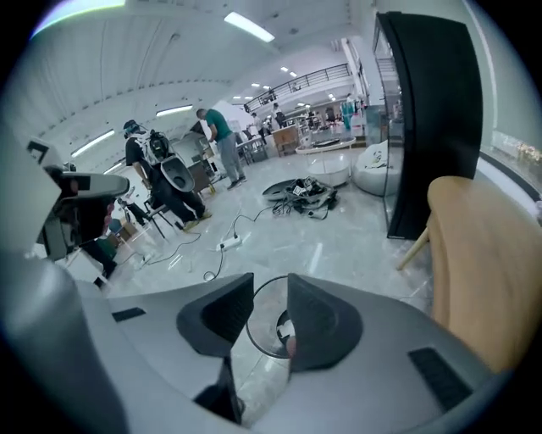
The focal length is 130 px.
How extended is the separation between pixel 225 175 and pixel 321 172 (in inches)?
141.03

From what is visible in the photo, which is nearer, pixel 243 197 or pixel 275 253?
pixel 275 253

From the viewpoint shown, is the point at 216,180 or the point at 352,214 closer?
the point at 352,214

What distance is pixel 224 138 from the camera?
6.552 feet

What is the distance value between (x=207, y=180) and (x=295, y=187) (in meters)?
2.27

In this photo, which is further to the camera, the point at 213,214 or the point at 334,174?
the point at 213,214

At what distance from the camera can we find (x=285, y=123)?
393.1cm

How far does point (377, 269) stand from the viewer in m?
0.50

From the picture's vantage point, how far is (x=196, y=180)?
95.57 inches

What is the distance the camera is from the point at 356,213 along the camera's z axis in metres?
0.86

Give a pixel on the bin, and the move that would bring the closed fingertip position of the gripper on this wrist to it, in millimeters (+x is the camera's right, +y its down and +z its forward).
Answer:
[264, 326], offset (-23, 451, 361)

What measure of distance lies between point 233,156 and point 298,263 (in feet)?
7.30

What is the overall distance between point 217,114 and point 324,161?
79.29 inches

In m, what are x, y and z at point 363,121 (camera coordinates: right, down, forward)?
(2.080, -2.091, 2.142)

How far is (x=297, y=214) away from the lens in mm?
1086

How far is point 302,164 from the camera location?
2302mm

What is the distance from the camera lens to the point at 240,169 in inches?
98.27

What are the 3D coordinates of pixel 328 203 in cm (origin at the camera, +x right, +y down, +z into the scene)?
(47.3, -9.5, 101.5)
